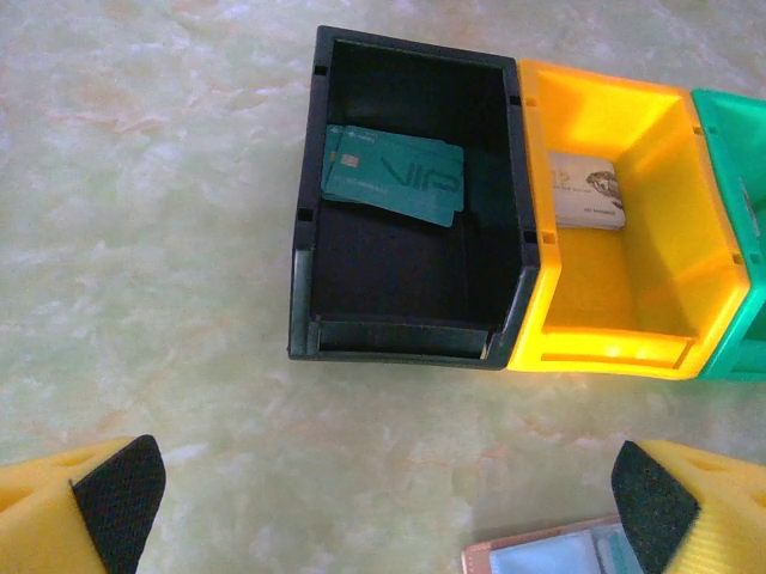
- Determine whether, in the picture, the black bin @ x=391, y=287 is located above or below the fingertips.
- In the picture, the black bin @ x=391, y=287 is above the fingertips.
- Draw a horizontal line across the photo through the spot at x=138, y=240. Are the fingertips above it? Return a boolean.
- False.
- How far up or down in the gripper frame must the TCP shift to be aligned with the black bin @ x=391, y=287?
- The gripper should go 7.1 cm down.
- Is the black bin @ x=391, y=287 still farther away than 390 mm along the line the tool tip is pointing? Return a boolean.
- false
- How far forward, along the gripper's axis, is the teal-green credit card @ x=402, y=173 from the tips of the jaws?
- The teal-green credit card @ x=402, y=173 is 24.5 cm ahead.
